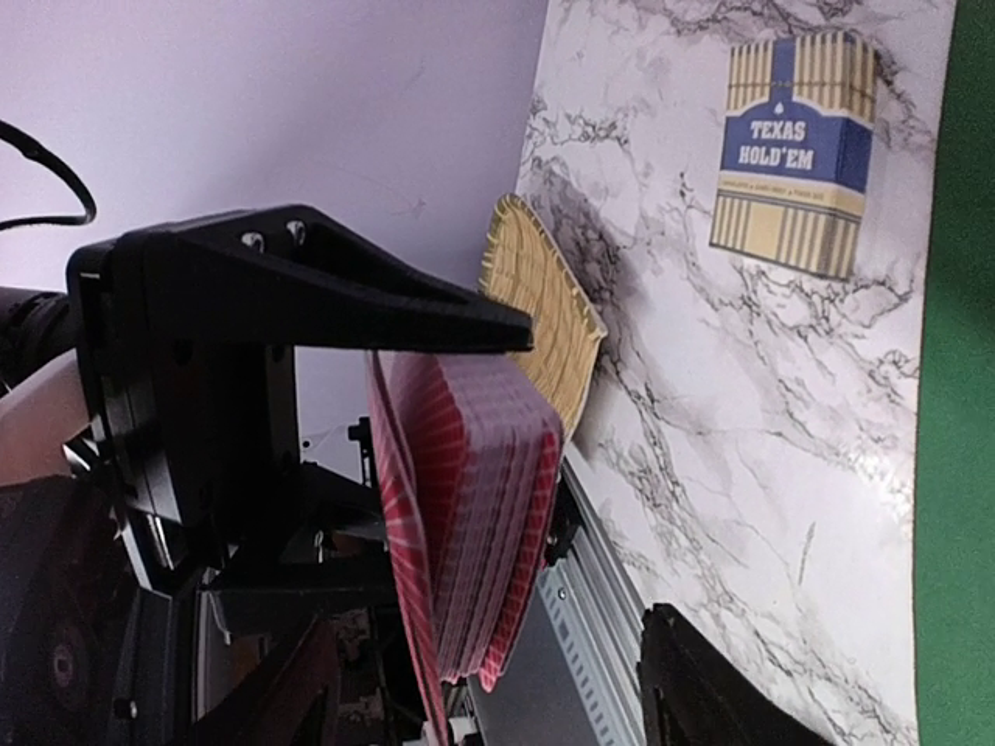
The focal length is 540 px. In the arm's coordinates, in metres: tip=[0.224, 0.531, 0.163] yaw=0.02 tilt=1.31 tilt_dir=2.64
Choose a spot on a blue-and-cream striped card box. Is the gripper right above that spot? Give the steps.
Blue-and-cream striped card box: pixel (799, 101)
Spot straight below the gripper: (490, 640)
Offset right in the picture ≈ -0.017 m, after correcting for the viewing angle (in raw pixels, the point is right of the landing spot)
Offset up in the picture ≈ 0.151 m
Picture right, in the arm's axes = (cos(yaw), sin(yaw)) = (cos(0.02), sin(0.02)) = (1.000, 0.020)
Picture up, in the arm's axes = (-sin(yaw), cos(yaw)) = (-0.020, 1.000)
Move = offset right × picture right + offset up × picture up = -0.017 × (1.000, 0.020) + 0.151 × (-0.020, 1.000) = (-0.020, 0.151) m
Goal = tip + move = (0.224, 0.531) + (-0.020, 0.151) = (0.204, 0.682) m
Length of the move = √((-0.020)² + 0.151²) = 0.152 m
Lined up (within 0.02 m)? 0.152 ≥ 0.02, so no
